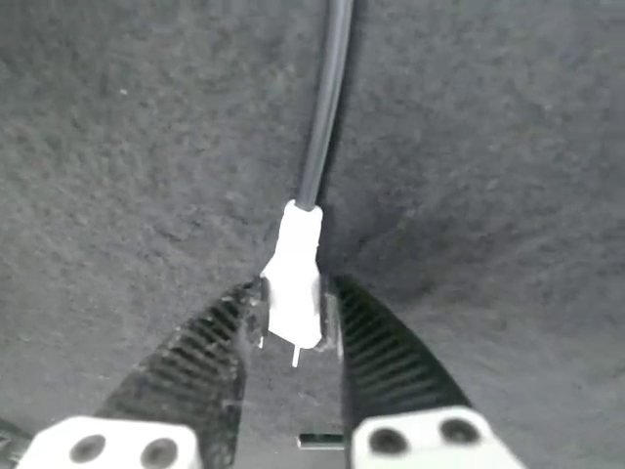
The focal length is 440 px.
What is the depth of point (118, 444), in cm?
7.5
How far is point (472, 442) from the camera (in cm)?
7.7
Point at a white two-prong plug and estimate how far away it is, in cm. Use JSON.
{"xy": [291, 273], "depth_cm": 12.5}
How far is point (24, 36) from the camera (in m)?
0.100
